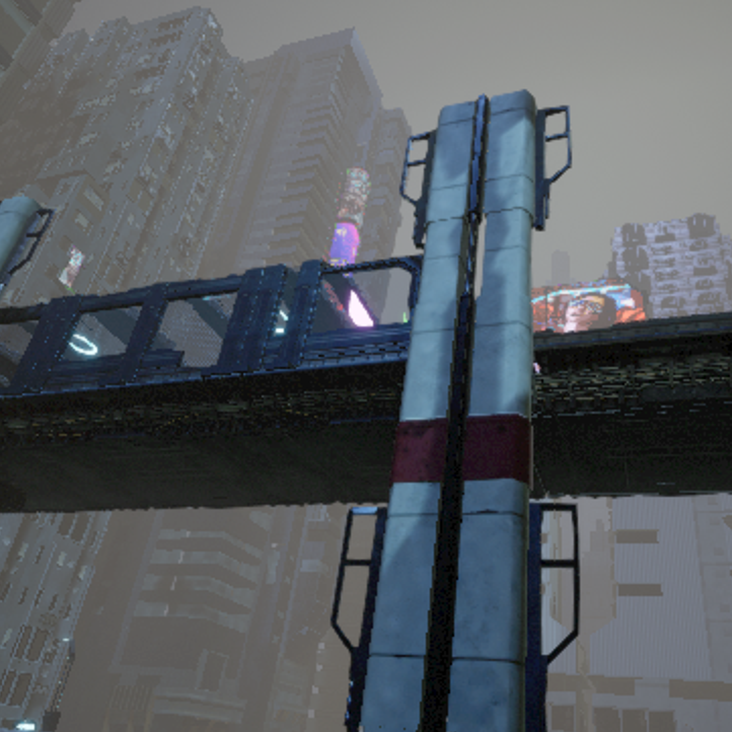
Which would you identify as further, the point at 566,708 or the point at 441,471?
the point at 566,708

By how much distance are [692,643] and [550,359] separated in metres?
66.2

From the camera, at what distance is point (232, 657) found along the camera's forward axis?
7144 centimetres

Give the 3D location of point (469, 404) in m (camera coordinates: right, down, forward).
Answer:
(1.74, 0.66, 10.56)

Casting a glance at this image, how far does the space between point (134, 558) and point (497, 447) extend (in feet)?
235

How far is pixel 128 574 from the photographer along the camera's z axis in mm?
72031

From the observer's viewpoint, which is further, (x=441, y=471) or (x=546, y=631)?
(x=546, y=631)

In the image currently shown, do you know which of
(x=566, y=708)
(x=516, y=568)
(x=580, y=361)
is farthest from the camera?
(x=566, y=708)

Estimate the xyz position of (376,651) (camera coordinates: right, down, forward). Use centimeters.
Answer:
(17, 396, 877)

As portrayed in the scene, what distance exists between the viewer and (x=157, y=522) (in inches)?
2993

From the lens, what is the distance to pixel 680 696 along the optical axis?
206 ft

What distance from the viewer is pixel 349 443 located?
13929mm

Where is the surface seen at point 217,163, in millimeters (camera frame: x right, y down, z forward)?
(-16153, -22549, 77128)

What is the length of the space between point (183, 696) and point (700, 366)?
214ft

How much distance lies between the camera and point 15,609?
4951cm

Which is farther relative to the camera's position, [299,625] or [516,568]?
[299,625]

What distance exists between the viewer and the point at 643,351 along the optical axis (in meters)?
10.9

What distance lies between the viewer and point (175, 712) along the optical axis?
6227cm

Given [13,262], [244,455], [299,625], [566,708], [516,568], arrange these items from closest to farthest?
[516,568] < [244,455] < [13,262] < [566,708] < [299,625]

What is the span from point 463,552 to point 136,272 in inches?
2448

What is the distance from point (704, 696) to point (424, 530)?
70547mm

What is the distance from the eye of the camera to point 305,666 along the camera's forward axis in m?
78.4

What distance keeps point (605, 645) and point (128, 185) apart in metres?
66.4
